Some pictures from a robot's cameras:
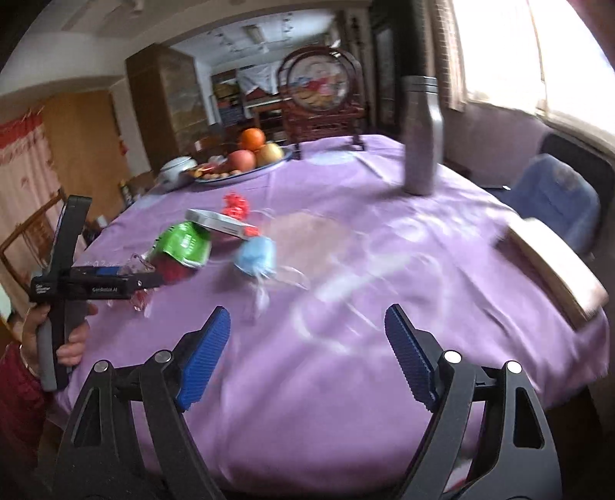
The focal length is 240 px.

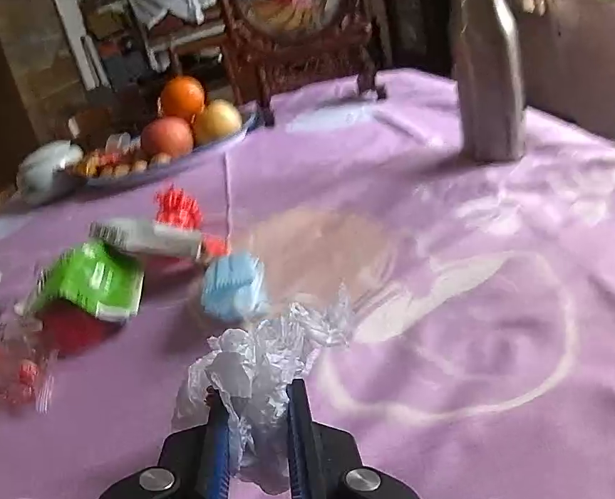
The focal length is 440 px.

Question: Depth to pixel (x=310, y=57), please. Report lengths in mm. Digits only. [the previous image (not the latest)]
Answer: 543

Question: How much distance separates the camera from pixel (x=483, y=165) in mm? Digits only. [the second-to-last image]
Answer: 1013

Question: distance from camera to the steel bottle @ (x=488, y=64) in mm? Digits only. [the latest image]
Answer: 365

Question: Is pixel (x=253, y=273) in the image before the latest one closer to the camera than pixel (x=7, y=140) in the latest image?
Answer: Yes.

